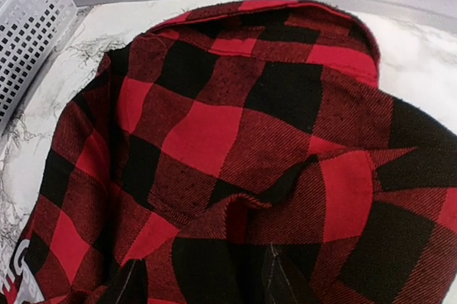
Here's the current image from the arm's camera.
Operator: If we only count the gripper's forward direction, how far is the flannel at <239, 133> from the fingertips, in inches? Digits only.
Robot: 2.8
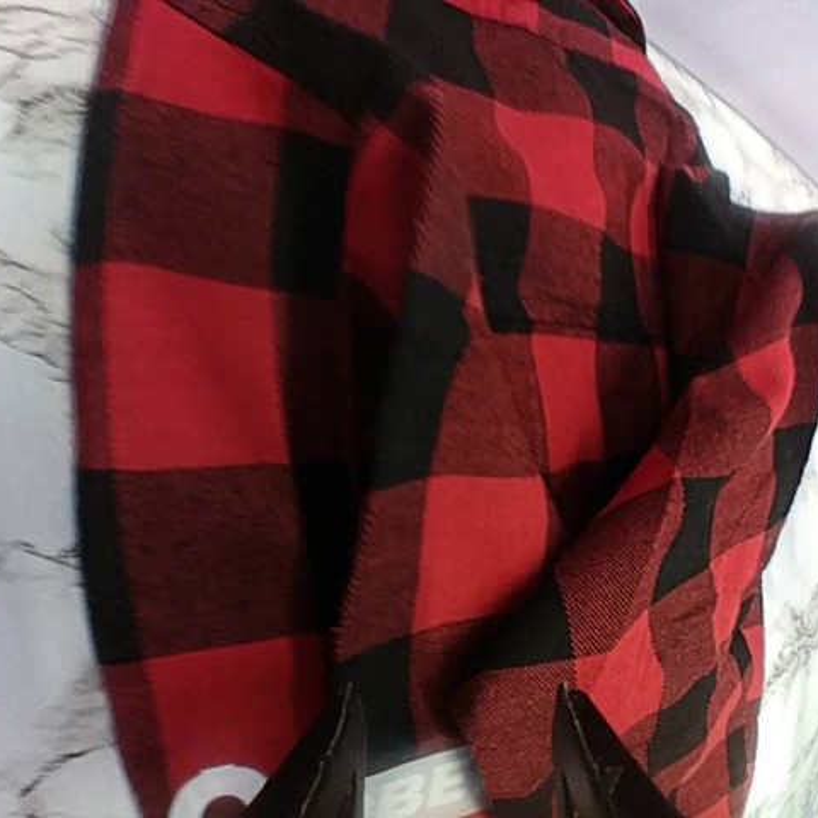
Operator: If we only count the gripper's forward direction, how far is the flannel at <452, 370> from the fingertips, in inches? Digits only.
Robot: 1.7
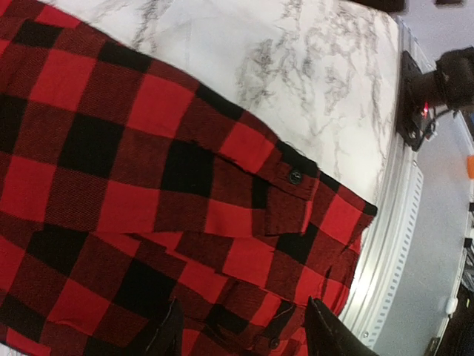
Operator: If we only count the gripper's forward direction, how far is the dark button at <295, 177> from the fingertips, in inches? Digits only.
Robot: 4.8
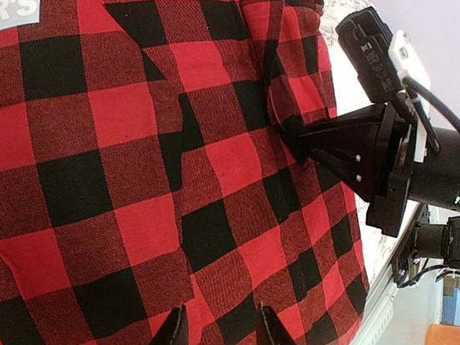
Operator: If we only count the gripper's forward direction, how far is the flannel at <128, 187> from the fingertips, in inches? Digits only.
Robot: 3.2
